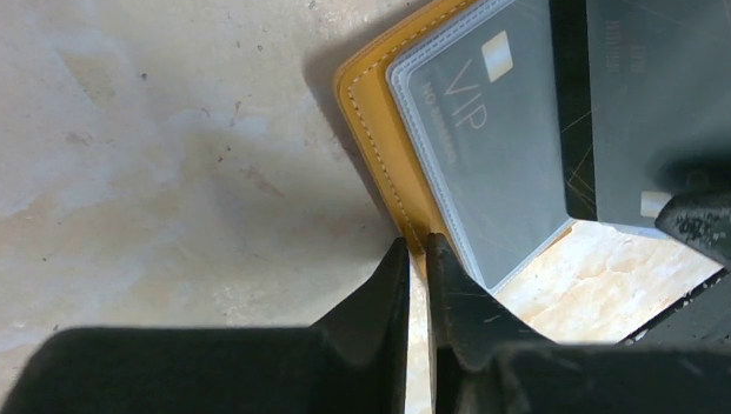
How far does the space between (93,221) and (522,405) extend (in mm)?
103

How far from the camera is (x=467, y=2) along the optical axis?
0.116 meters

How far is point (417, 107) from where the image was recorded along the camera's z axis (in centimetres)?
11.9

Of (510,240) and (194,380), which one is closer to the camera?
(194,380)

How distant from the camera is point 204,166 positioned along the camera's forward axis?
0.377ft

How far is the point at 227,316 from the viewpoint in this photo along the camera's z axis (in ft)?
0.450

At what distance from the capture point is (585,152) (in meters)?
0.150

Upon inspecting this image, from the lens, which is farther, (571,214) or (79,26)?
(571,214)

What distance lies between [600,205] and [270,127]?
0.356ft

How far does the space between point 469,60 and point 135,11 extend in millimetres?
71

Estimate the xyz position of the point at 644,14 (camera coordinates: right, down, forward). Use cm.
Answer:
(7.0, -4.8, 11.7)

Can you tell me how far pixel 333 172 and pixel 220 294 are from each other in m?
0.042

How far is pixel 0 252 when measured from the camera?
10.6cm

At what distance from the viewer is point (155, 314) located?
12.7 centimetres

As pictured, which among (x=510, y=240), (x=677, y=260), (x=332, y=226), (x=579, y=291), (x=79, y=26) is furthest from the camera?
(x=677, y=260)

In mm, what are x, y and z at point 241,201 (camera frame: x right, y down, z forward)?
(-29, -1, 123)

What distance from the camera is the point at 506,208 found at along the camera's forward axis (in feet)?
0.496
